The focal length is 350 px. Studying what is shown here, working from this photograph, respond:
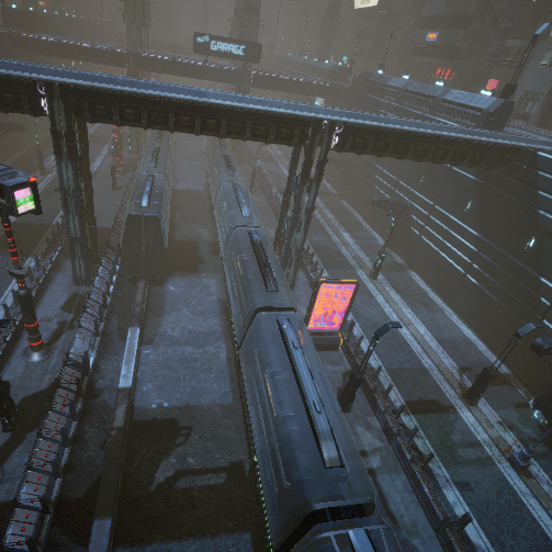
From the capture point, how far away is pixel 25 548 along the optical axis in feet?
35.2

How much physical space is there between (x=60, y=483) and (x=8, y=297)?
12.4 m

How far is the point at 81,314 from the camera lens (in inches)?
784

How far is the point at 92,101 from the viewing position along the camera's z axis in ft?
54.4

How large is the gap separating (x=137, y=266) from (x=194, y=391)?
9967mm

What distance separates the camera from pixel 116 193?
34.6 m

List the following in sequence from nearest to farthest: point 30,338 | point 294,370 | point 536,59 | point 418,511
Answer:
point 294,370
point 418,511
point 30,338
point 536,59

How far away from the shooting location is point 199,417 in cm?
1729

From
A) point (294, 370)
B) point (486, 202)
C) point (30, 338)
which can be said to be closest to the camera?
point (294, 370)

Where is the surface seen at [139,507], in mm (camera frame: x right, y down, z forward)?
(-5375, 9069, 13584)

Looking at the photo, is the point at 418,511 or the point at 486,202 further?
the point at 486,202

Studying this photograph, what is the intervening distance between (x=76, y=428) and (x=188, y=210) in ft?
86.1

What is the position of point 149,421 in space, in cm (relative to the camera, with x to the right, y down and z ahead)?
(-609, 698, 1655)

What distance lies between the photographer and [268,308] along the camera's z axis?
1617cm

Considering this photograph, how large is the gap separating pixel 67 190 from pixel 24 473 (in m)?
13.6

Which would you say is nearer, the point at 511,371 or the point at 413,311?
the point at 511,371

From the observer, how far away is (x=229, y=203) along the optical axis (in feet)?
87.3

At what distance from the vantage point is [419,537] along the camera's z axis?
45.9 ft

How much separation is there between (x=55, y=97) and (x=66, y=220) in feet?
21.4

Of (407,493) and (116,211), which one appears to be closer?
(407,493)

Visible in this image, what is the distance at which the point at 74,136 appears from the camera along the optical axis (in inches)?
672

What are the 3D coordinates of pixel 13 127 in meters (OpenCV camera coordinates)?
(-25.35, -14.30, 31.92)

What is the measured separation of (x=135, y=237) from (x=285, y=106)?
12.3 m
